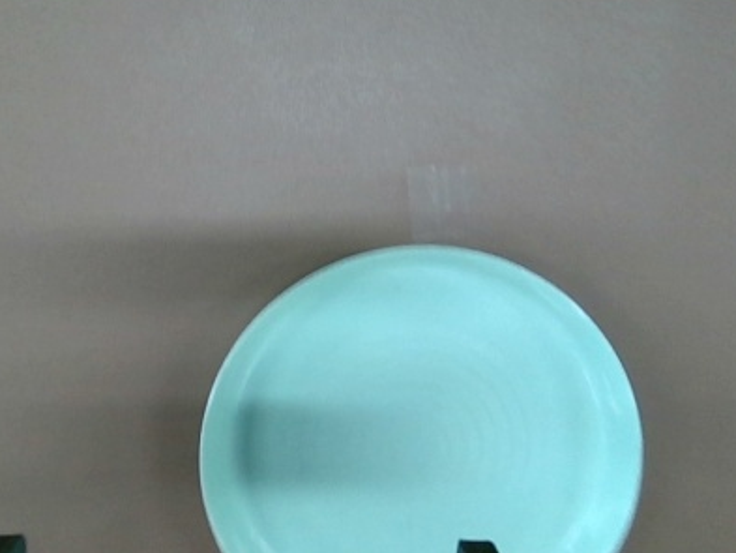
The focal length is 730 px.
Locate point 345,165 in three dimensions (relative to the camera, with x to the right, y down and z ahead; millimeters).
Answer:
(-10, -46, 303)

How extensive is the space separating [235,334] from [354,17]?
5.53 inches

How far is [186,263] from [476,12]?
0.515 ft

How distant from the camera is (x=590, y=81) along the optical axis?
0.305 m

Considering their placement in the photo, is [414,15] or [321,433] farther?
[321,433]

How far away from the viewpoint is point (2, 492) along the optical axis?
0.312 meters

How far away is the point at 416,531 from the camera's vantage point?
32.8 centimetres

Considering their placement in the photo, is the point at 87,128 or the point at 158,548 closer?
the point at 87,128

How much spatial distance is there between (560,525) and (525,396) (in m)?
0.062

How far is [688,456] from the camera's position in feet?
1.095

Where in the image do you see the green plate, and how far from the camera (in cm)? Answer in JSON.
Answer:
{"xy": [420, 450], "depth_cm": 32.2}

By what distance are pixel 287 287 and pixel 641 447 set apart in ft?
0.537

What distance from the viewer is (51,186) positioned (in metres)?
0.294

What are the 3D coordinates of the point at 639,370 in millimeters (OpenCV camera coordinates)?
(116, 40, 326)

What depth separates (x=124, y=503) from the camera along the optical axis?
31.7 cm

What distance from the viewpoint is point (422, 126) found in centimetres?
30.3

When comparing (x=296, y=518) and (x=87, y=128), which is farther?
(x=296, y=518)

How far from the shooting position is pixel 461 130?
30.4 cm
